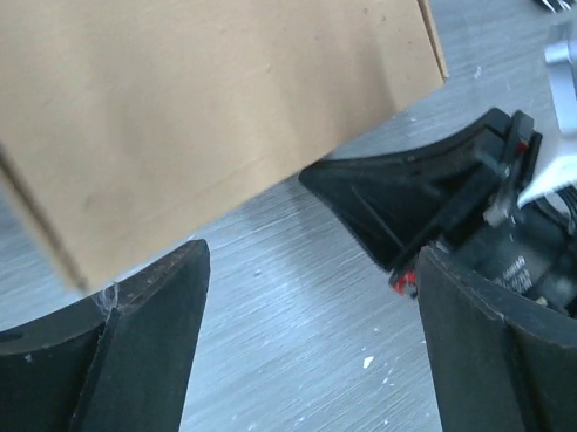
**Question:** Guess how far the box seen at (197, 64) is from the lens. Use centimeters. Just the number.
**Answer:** 22.7

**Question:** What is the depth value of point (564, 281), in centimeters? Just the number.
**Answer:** 21.4

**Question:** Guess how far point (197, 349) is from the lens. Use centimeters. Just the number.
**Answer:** 31.2

